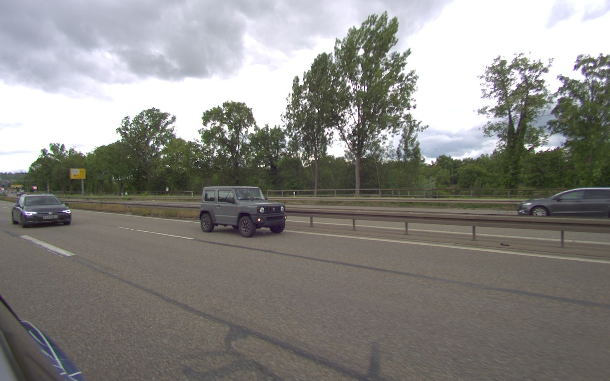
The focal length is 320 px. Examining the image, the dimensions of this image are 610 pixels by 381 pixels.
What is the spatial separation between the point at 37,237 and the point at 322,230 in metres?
9.14

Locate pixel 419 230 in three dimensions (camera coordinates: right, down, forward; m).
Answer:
(4.20, 1.38, 11.14)

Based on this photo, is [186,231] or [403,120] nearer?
[186,231]

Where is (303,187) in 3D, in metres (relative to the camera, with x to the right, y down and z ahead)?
(0.40, -0.30, 43.37)

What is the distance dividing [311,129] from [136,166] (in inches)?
1809

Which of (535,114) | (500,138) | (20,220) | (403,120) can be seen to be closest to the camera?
(20,220)

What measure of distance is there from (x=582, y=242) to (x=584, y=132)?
22067 mm

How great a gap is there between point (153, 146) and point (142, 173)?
1403 centimetres

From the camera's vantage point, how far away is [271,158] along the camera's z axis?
42.9m

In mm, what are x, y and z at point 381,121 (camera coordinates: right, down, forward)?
(8135, -6624, 31860)

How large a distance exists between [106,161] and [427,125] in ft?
205

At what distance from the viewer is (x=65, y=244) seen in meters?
8.39

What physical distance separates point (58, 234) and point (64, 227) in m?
2.66

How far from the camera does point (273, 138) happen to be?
43.5m

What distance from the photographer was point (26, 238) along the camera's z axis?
32.1 feet

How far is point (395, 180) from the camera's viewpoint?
36316 millimetres

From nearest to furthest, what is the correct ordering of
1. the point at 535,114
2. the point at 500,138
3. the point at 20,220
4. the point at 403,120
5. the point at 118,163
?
the point at 20,220
the point at 535,114
the point at 500,138
the point at 403,120
the point at 118,163

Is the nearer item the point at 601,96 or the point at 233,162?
the point at 601,96

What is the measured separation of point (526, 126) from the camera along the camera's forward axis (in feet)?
90.3

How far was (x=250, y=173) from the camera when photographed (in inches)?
1993

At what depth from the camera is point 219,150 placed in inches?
1811

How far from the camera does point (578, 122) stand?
82.5 feet
